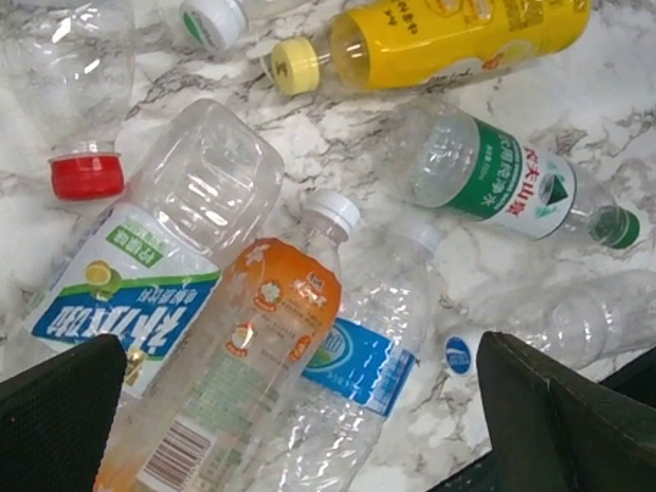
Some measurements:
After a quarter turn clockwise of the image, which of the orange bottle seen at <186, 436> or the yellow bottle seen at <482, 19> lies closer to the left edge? the orange bottle
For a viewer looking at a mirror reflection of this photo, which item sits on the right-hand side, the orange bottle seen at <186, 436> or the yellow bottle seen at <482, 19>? the orange bottle
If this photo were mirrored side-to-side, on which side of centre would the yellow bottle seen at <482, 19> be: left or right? left
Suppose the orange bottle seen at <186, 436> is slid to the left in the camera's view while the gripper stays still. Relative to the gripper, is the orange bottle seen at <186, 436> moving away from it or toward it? away from it
